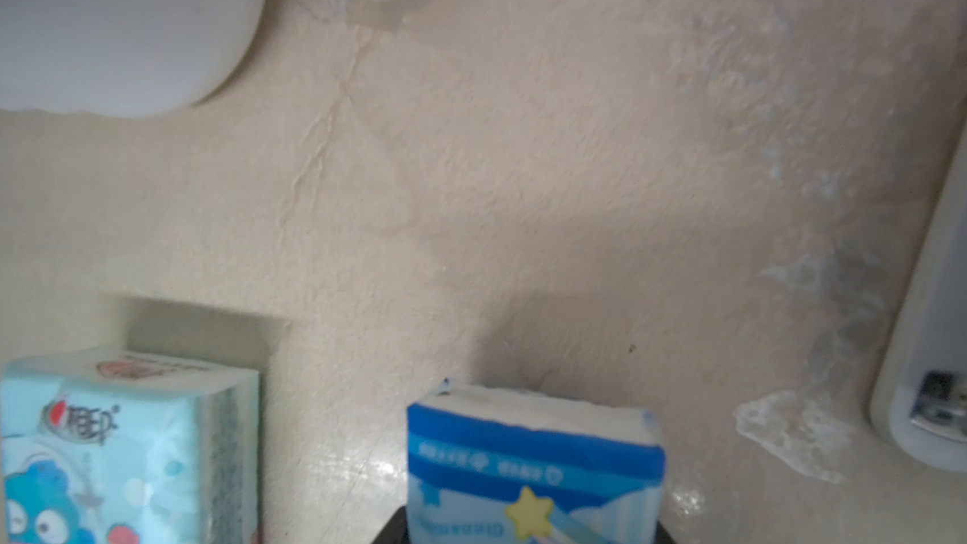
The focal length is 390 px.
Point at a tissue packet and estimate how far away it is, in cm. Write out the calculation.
Position in the image: (535, 476)
Opposite edges: (407, 519), (656, 520)
Span in the image = √((656 − 407)² + (520 − 519)²) = 249 px
True span ≈ 4.6 cm
Depth = focal length × true span / span in the image = 390 × 4.6 / 249 = 7.2 cm
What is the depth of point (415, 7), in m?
0.107
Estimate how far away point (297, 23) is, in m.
0.111
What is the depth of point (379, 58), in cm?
10.9
